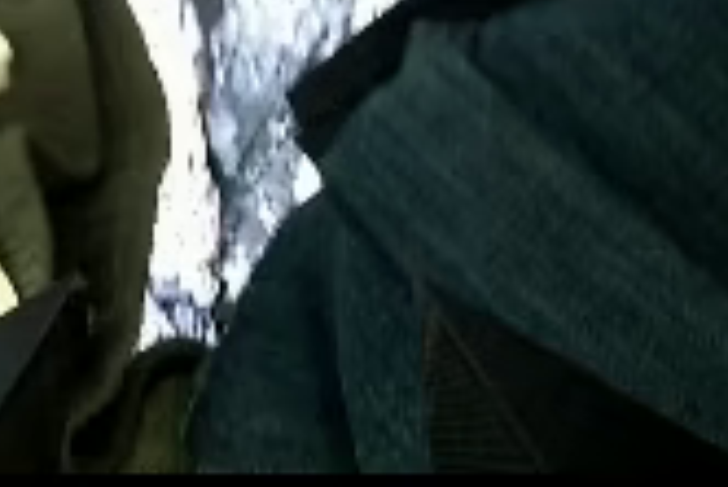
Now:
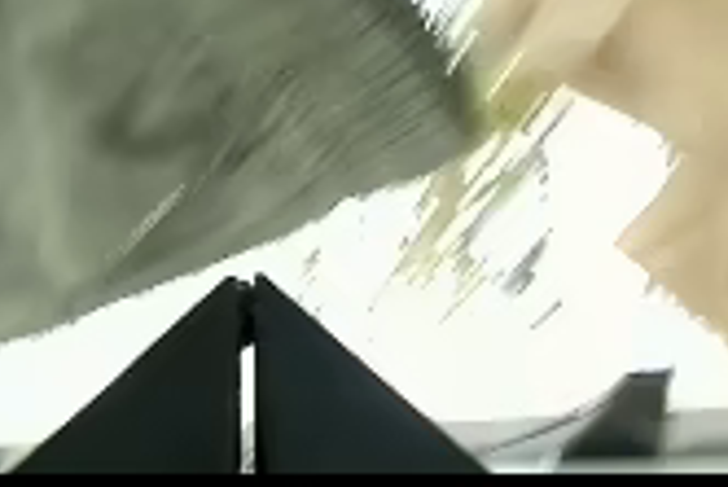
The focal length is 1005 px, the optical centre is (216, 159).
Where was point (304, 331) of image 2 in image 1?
on the gripper
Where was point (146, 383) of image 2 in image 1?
on the gripper
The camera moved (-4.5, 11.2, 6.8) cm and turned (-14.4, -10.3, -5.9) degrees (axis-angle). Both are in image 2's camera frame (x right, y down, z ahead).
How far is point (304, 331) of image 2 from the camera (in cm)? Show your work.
Match in image 1: it moves with the camera, so can't triangulate
Estimated depth: about 14.0 cm
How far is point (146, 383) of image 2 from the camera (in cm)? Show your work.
Match in image 1: it moves with the camera, so can't triangulate
Estimated depth: about 12.2 cm
